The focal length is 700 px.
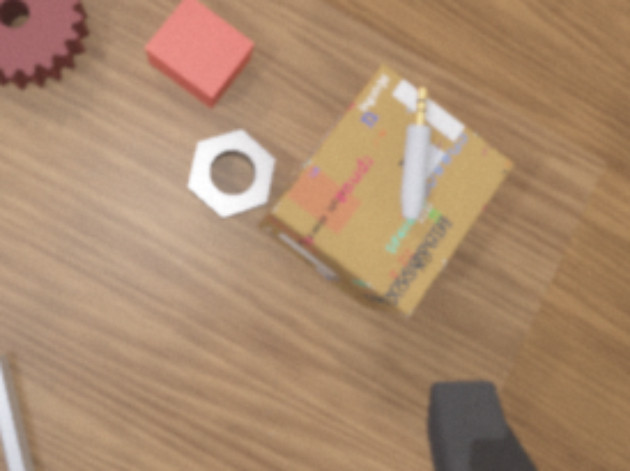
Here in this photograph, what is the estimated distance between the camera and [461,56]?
32.6cm

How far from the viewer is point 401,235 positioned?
0.788 feet

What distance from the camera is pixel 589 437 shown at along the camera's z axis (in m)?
0.33

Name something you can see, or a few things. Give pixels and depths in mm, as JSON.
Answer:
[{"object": "nut", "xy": [231, 148], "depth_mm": 289}, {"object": "gear", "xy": [3, 5], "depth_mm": 277}, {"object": "plug", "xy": [415, 161], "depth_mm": 234}, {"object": "block", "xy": [198, 51], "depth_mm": 284}, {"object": "box", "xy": [369, 203], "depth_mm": 239}]

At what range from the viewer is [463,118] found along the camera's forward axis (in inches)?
12.73
